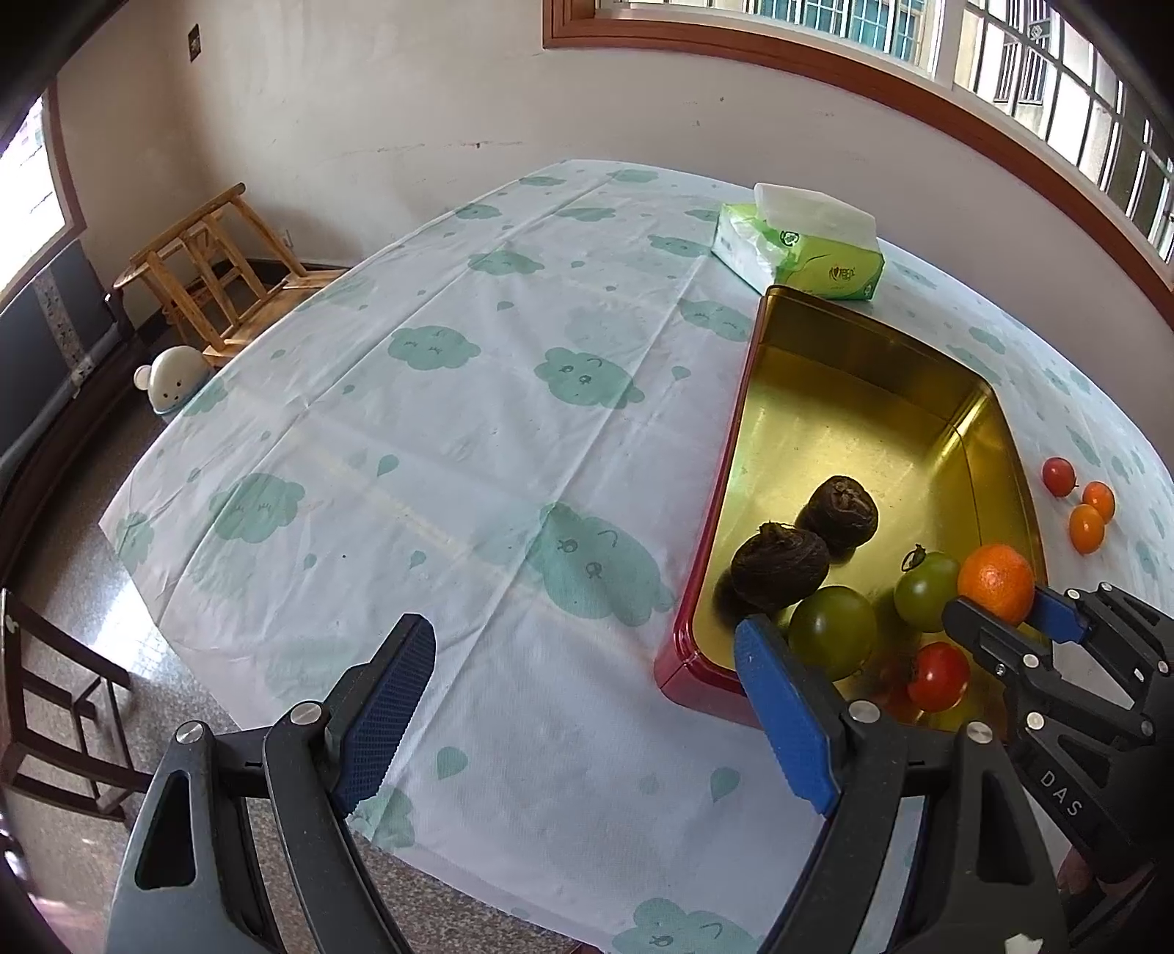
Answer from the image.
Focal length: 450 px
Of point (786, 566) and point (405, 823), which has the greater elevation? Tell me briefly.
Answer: It's point (786, 566).
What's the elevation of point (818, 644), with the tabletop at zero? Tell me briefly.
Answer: It's 2.8 centimetres up.
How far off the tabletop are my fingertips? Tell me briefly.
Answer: I'd estimate 4.3 centimetres.
